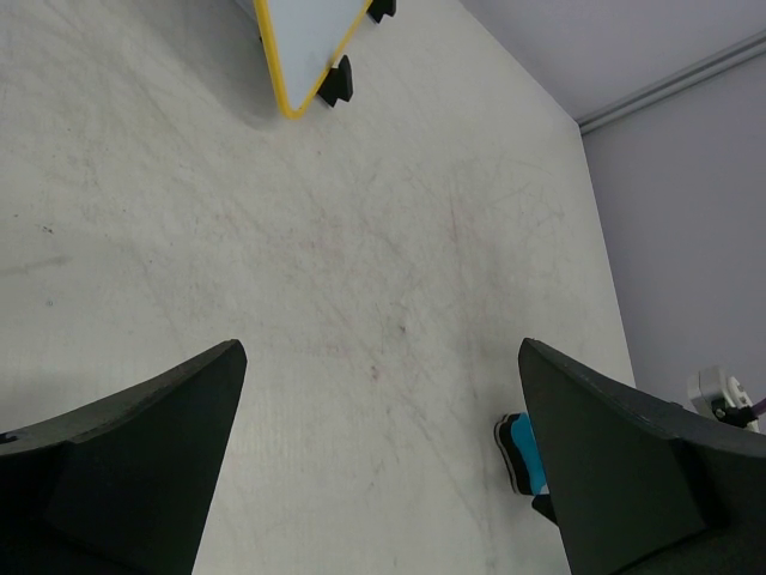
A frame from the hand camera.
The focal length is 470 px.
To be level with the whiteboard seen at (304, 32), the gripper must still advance 23.5 cm.
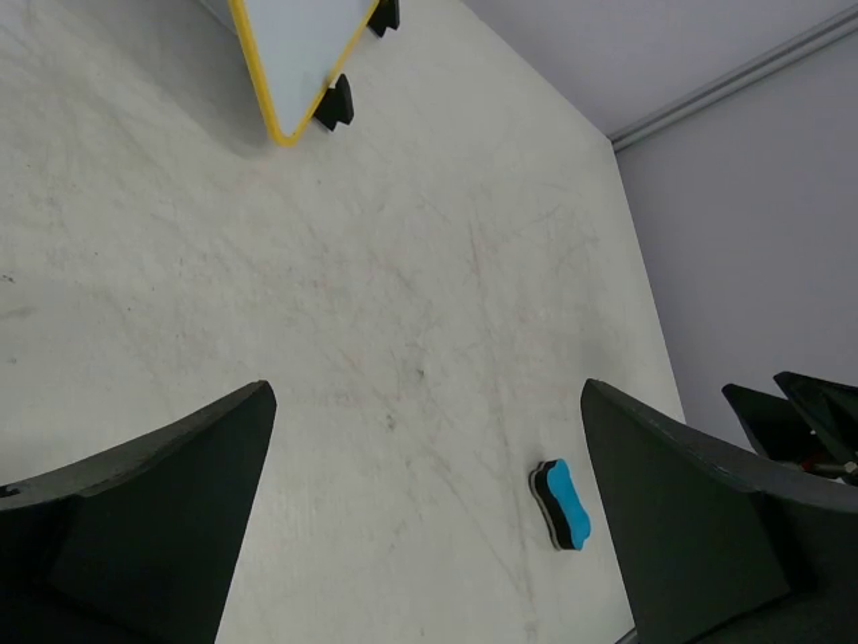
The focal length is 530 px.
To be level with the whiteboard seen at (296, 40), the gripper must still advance 24.1 cm.
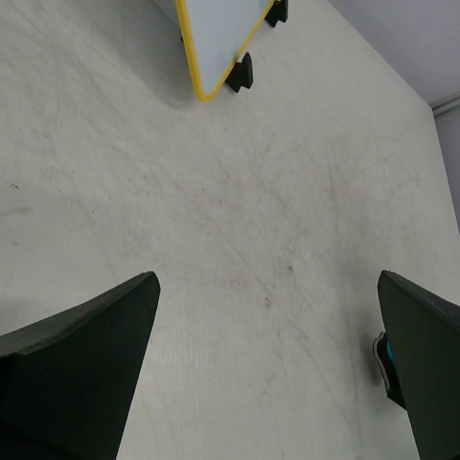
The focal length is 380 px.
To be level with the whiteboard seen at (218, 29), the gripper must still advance 24.5 cm.
